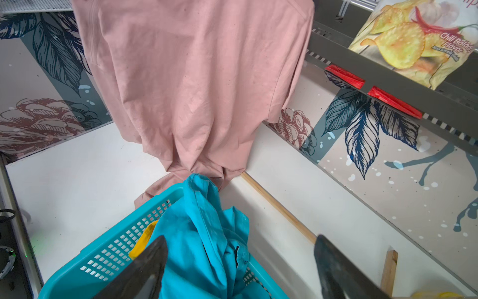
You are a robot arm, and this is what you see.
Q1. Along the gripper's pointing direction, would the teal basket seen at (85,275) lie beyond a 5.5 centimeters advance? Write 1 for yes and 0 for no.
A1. 1

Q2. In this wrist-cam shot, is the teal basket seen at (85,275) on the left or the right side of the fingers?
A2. left

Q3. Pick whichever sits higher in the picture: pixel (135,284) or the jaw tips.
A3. the jaw tips

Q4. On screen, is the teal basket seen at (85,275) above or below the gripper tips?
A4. below

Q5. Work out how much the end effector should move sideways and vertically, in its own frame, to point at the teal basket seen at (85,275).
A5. 27.0 centimeters to the left; 22.8 centimeters down

